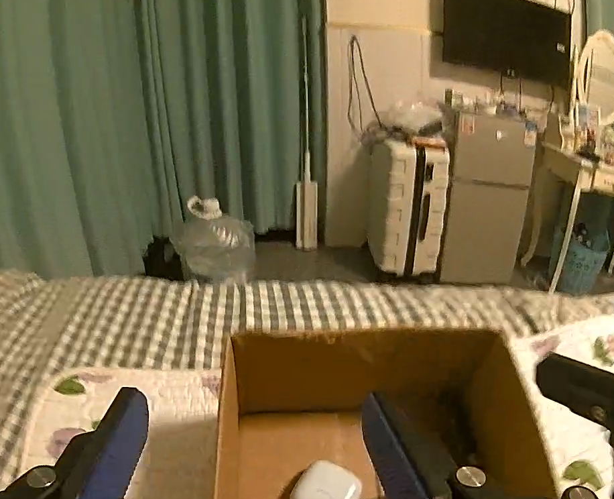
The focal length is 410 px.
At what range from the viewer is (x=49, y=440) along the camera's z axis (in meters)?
0.28

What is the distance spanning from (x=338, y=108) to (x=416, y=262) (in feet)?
2.73

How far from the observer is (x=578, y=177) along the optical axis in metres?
1.55

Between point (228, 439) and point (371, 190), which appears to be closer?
point (228, 439)

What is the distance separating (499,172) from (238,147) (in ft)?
4.23

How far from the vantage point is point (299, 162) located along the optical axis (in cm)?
213.2

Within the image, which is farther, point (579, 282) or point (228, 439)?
point (579, 282)

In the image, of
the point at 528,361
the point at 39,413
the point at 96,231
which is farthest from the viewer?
the point at 96,231

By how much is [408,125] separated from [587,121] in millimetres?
1062

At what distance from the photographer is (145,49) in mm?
1796

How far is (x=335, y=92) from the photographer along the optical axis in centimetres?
193.1

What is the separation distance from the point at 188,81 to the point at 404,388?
2.00 m

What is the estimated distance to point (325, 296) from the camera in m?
0.50

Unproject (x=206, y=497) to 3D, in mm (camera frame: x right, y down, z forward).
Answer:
(-74, 191, 271)

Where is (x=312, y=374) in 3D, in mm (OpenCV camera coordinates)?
(5, 96, 310)

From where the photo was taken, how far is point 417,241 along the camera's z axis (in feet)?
5.81

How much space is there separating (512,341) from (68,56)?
1.59 m

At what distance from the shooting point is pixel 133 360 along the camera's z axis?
0.38 m

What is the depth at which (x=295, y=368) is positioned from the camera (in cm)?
30.2

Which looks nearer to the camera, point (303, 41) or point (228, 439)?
point (228, 439)

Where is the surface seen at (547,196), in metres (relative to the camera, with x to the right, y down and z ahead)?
(1.310, -0.313, 1.960)

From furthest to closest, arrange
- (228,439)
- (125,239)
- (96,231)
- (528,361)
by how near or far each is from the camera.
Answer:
(125,239)
(96,231)
(528,361)
(228,439)

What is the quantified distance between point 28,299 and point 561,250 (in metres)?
2.06
